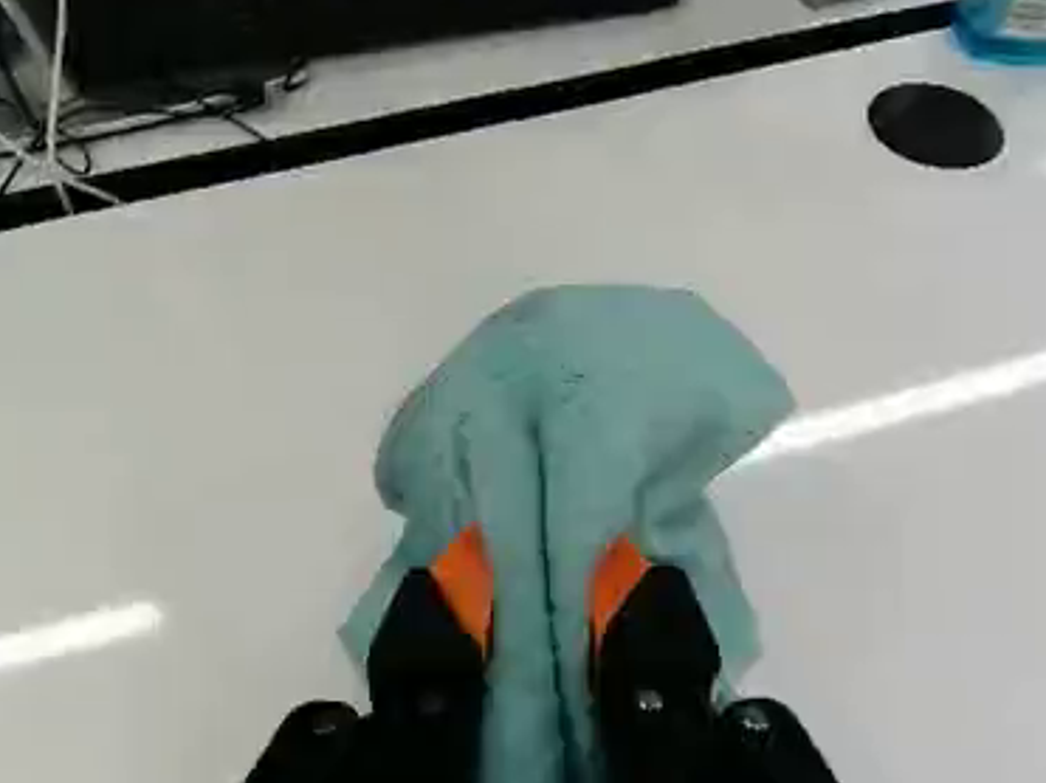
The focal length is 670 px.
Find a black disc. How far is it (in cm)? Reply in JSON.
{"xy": [931, 125], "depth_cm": 46.2}
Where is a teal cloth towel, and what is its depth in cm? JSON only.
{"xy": [582, 423], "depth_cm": 14.2}
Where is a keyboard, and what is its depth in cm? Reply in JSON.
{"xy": [218, 15], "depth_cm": 47.4}
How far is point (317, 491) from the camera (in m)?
0.33
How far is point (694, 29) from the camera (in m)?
0.51
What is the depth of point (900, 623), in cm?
29.8
